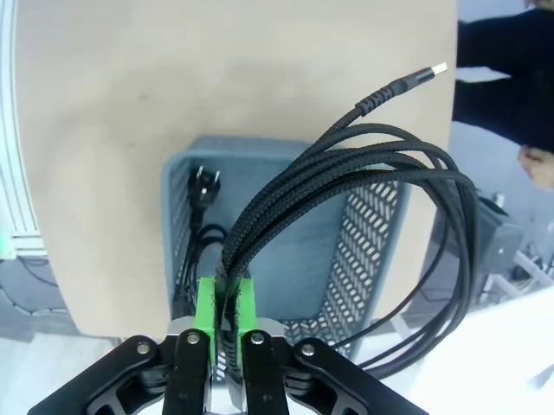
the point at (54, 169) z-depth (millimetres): 338
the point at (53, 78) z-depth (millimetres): 291
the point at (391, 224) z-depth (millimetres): 304
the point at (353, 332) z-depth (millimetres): 375
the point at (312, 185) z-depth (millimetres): 118
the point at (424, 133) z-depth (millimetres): 393
